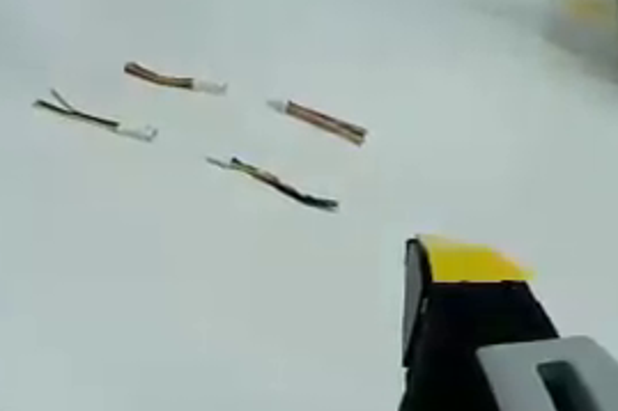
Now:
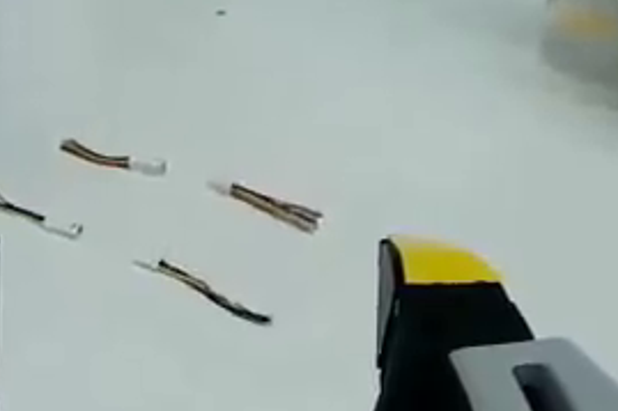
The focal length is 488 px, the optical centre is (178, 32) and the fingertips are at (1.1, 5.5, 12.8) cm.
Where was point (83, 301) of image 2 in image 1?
[163, 191]
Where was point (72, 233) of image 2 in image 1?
[147, 135]
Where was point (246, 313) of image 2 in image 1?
[314, 200]
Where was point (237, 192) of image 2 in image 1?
[293, 110]
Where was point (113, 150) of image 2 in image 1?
[176, 73]
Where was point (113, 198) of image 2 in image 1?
[181, 110]
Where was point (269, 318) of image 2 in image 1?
[336, 203]
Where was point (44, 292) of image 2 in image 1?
[124, 184]
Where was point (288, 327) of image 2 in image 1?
[351, 213]
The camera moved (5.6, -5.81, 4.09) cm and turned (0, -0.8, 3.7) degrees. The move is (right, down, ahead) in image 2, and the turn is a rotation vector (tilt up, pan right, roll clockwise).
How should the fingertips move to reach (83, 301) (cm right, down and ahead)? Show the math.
Match in image 1: (163, 191)
Lens distortion: too large to triangulate
Estimated depth ≈ 24.6 cm
Right of the camera ≈ -5.5 cm
Down from the camera ≈ 15.6 cm
Offset = (right, down, depth) - fingertips = (-5.5, 15.6, 24.6) - (1.1, 5.5, 12.8) = (-6.6, 10.1, 11.8) cm
Would closing now pinch that exact spot? no
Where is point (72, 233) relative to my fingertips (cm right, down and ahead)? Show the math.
Match in image 1: (147, 135)
Lens distortion: too large to triangulate
Estimated depth ≈ 29.5 cm
Right of the camera ≈ -7.0 cm
Down from the camera ≈ 13.2 cm
Offset = (right, down, depth) - fingertips = (-7.0, 13.2, 29.5) - (1.1, 5.5, 12.8) = (-8.1, 7.7, 16.7) cm
Would closing now pinch that exact spot? no
